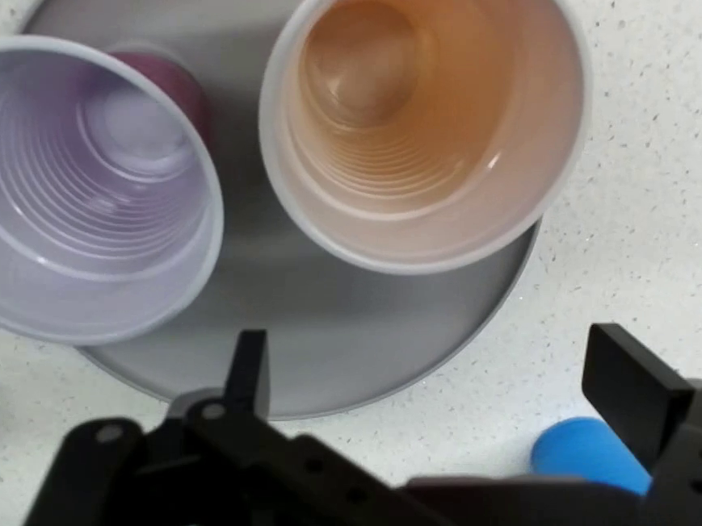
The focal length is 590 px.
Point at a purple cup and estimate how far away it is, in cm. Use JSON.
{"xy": [54, 184], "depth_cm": 23.8}
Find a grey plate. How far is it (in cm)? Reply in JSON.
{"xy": [366, 327], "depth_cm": 33.6}
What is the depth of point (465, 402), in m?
0.378
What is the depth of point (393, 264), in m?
0.182
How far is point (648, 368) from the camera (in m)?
0.130
